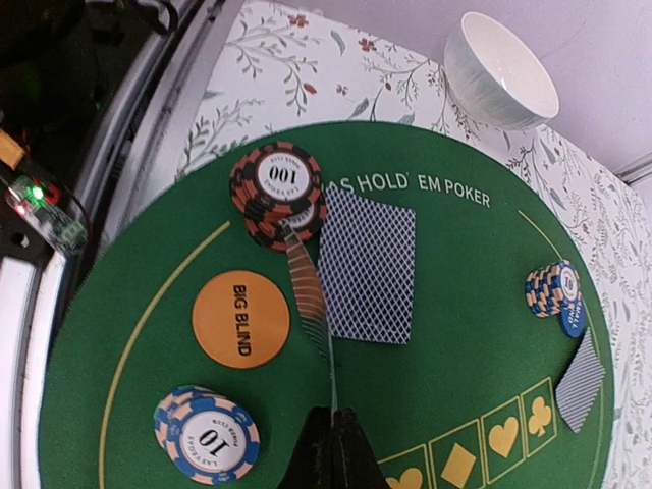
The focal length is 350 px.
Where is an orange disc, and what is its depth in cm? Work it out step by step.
Location: (240, 311)
Edge pixels: (241, 271), (241, 368)
Size in pixels = 368 − 271 = 97 px
True size ≈ 4.8 cm
Depth = focal length × true size ÷ size in pixels = 350 × 4.8 ÷ 97 = 17.3 cm
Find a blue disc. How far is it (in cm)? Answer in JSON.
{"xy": [572, 318], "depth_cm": 25.6}
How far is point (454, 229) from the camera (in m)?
0.23
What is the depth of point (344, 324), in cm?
18.4
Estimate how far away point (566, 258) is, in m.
0.28
